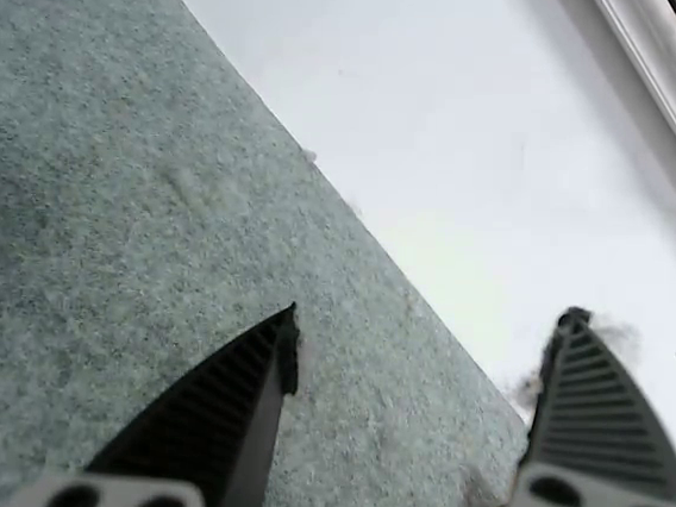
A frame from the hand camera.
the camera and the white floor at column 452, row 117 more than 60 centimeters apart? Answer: no
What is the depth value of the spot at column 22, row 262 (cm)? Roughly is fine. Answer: The camera is 21 centimeters from the spot at column 22, row 262.
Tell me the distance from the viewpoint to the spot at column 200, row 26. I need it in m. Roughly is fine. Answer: Approximately 0.42 meters.
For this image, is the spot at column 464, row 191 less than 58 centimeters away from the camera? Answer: yes
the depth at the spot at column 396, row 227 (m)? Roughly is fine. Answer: The depth is 0.48 meters.
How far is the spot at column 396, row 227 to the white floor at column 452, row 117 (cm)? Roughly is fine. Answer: Looks like 11 centimeters.
